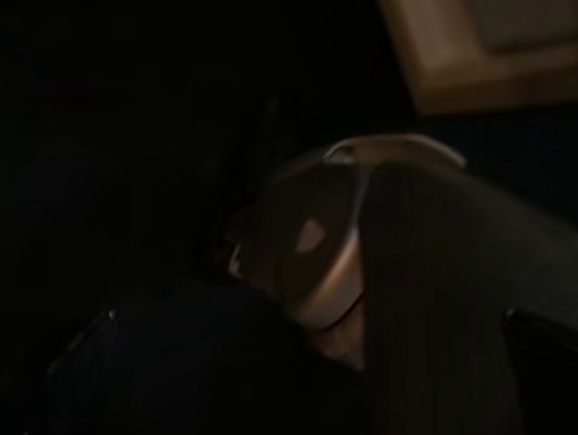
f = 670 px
1. The point at (245, 245) or the point at (61, 395): which one is nearer the camera?
The point at (61, 395) is nearer.
2. What distance separates the point at (573, 233) from the camera?
Looks like 20.2 cm.
3. Could you work out the distance between the point at (207, 165) and the point at (61, 395)?
Roughly 54.5 cm.
4. What's the depth to the point at (332, 295)?
Estimated at 33.5 cm.
5. Of the point at (83, 385) and the point at (207, 165), is the latter farther from the camera? True or false?
True.
6. From the point at (573, 233), how far is the point at (245, 245)?
approx 34.9 cm
